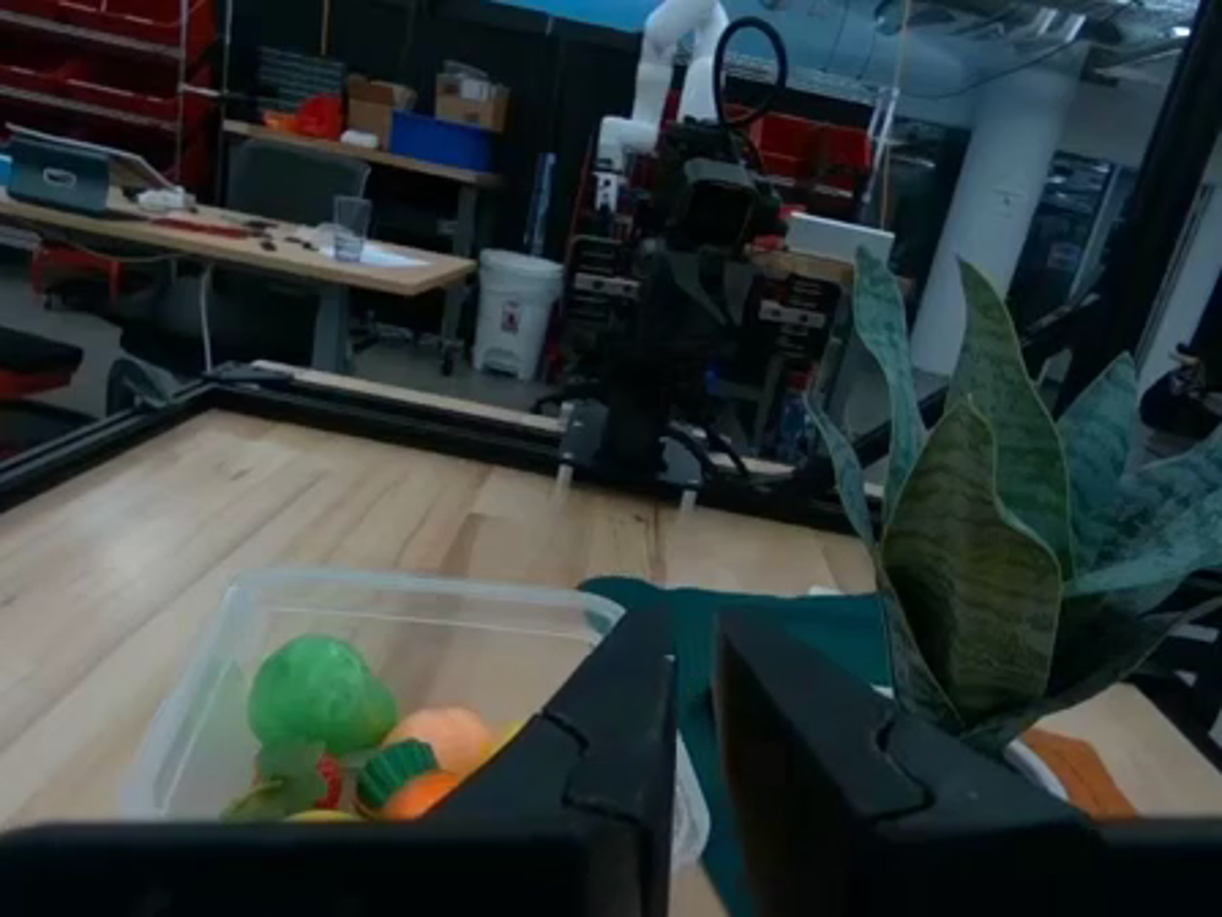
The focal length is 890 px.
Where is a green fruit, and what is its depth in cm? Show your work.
Position in the image: (323, 705)
Edge pixels: (249, 694), (391, 694)
Size in pixels = 391 - 249 = 142 px
Actual size ≈ 5.4 cm
Depth = focal length * actual size / size in pixels = 890 * 5.4 / 142 = 33.8 cm
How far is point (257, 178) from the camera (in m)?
3.03
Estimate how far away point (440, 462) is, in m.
0.74
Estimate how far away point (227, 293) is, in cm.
265.7
